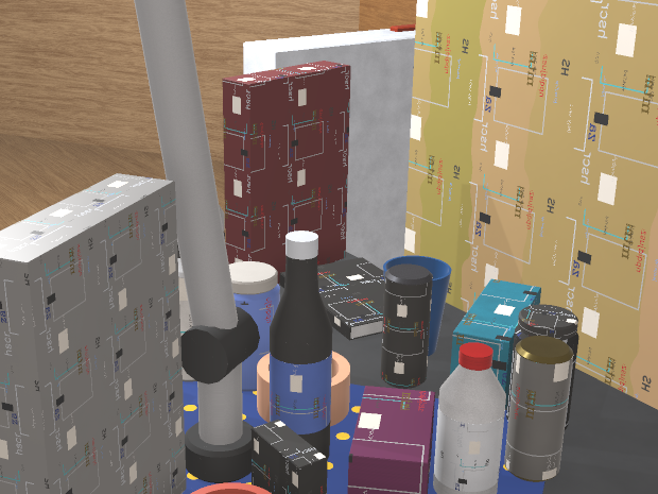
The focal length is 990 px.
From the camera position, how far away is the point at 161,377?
850mm

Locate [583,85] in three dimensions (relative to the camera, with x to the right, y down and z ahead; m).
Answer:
(0.337, -0.214, 1.316)

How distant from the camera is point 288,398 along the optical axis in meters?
0.94

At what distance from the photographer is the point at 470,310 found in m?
1.11

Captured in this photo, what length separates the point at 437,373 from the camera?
115.9cm

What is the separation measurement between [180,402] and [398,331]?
11.67 inches

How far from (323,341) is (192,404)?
225mm

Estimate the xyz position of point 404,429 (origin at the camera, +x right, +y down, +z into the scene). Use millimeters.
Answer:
(69, 167, 907)

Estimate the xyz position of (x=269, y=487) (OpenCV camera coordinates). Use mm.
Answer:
(-55, 219, 903)

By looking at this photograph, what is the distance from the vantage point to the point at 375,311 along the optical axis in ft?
4.18

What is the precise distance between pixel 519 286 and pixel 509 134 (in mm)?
338

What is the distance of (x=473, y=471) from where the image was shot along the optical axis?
2.956ft

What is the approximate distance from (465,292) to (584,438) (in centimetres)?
57.3

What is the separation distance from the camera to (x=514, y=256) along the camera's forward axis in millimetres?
1483

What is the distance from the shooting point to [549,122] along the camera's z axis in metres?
1.38

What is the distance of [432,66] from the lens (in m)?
1.55

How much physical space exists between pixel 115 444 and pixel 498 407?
336 mm
